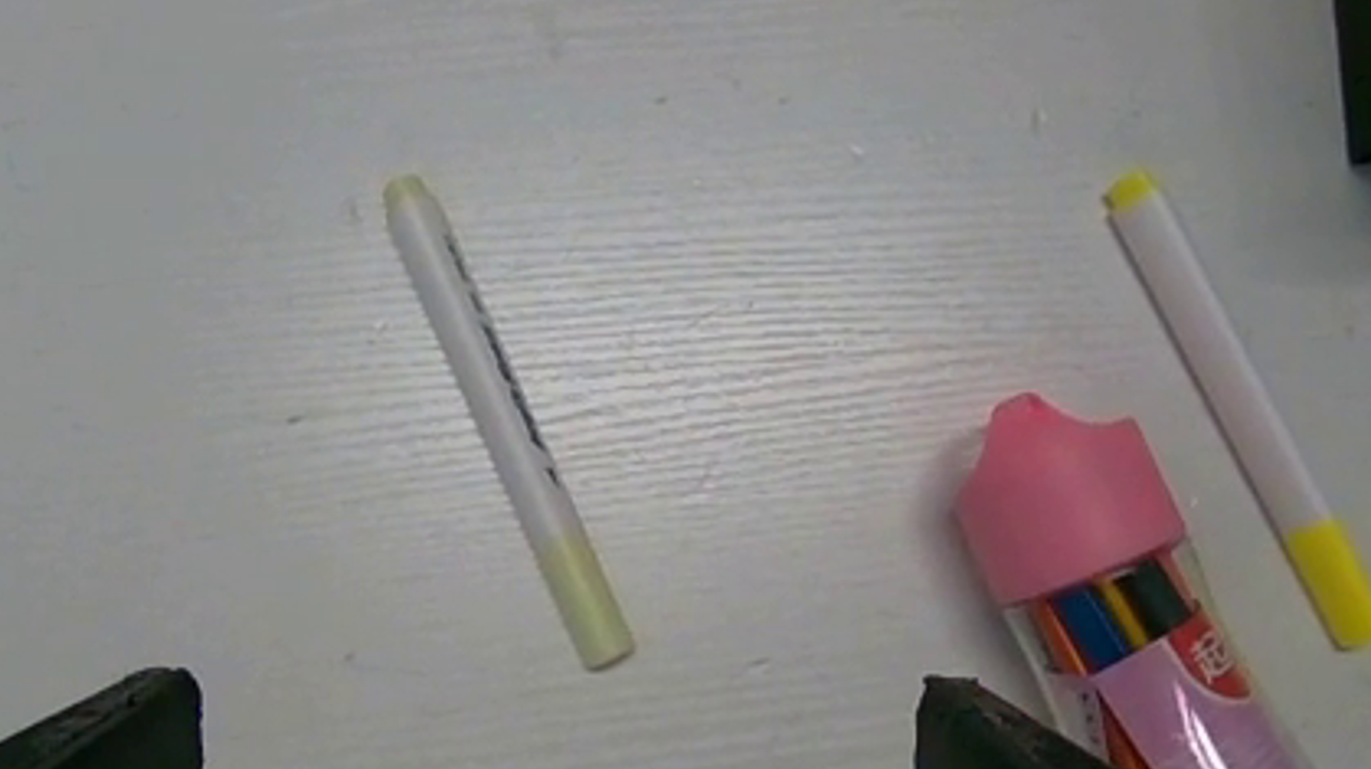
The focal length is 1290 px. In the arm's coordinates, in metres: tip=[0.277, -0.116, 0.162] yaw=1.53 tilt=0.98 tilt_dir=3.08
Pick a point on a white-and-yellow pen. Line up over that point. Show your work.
White-and-yellow pen: pixel (505, 413)
Where the gripper would land: (559, 693)
Error right in the picture ≈ -0.013 m
Error up in the picture ≈ 0.065 m
Picture right, in the arm's axes = (cos(yaw), sin(yaw)) = (cos(1.53), sin(1.53)) = (0.041, 0.999)
Picture up, in the arm's axes = (-sin(yaw), cos(yaw)) = (-0.999, 0.041)
Move = error right · picture right + error up · picture up = -0.013 · (0.041, 0.999) + 0.065 · (-0.999, 0.041) = (-0.065, -0.010) m
Goal = tip + move = (0.277, -0.116) + (-0.065, -0.010) = (0.212, -0.126) m
Distance to move = √((-0.065)² + (-0.010)²) = 0.066 m
Lined up before moving (within 0.02 m)? 0.066 ≥ 0.02, so no
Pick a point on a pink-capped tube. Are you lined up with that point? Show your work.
Pink-capped tube: pixel (1140, 629)
Where the gripper would land: (559, 693)
Error right in the picture ≈ 0.119 m
Error up in the picture ≈ 0.013 m
Picture right, in the arm's axes = (cos(yaw), sin(yaw)) = (cos(1.53), sin(1.53)) = (0.041, 0.999)
Picture up, in the arm's axes = (-sin(yaw), cos(yaw)) = (-0.999, 0.041)
Move = error right · picture right + error up · picture up = 0.119 · (0.041, 0.999) + 0.013 · (-0.999, 0.041) = (-0.008, 0.119) m
Goal = tip + move = (0.277, -0.116) + (-0.008, 0.119) = (0.269, 0.003) m
Distance to move = √((-0.008)² + 0.119²) = 0.119 m
Lined up (within 0.02 m)? 0.119 ≥ 0.02, so no
